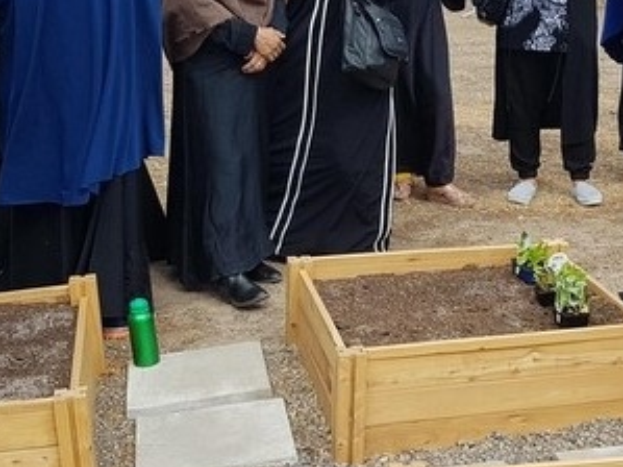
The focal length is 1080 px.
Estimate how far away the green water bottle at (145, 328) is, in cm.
369.9
